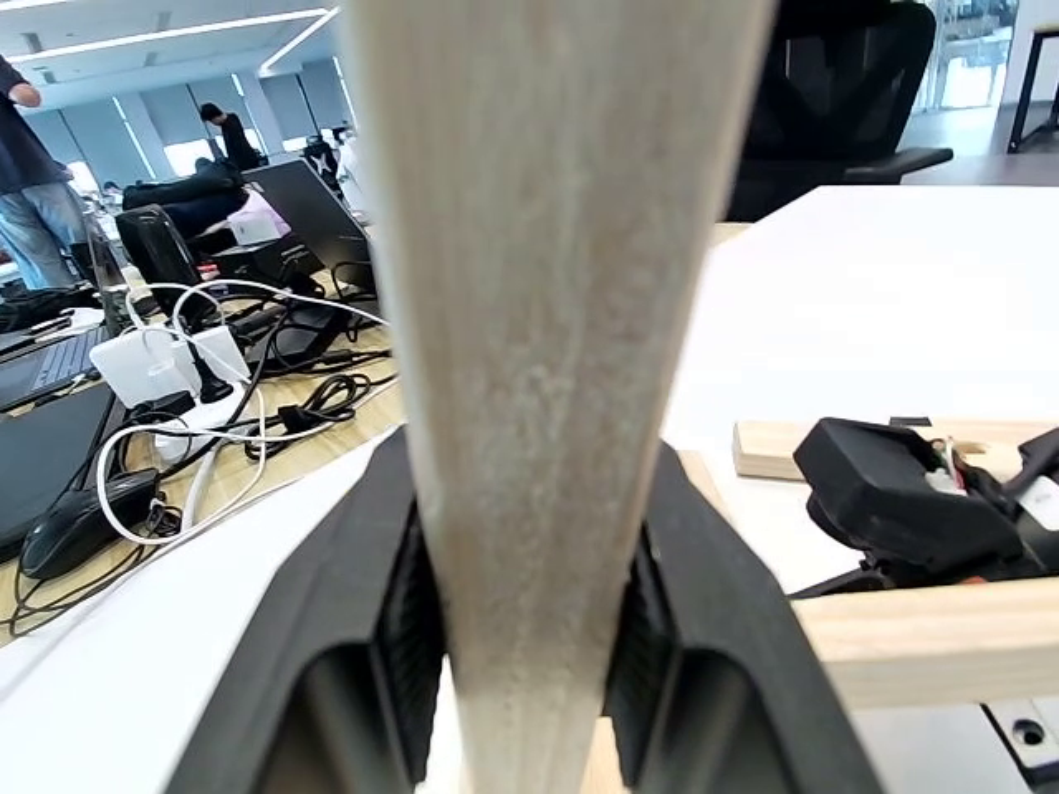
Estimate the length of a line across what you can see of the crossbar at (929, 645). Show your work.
Real size ≈ 2.5 cm
Endpoints: (925, 590), (935, 705)
Size in the image = sqrt((935 - 925)^2 + (705 - 590)^2) = 115 px
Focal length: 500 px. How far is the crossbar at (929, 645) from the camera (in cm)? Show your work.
Depth = focal length * real size / size in the image = 500 * 2.5 / 115 = 10.9 cm
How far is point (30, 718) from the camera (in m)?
0.266
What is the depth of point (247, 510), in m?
0.388
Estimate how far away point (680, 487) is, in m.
0.069
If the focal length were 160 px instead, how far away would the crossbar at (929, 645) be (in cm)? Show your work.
Depth = focal length * real size / size in the image = 160 * 2.5 / 115 = 3.5 cm
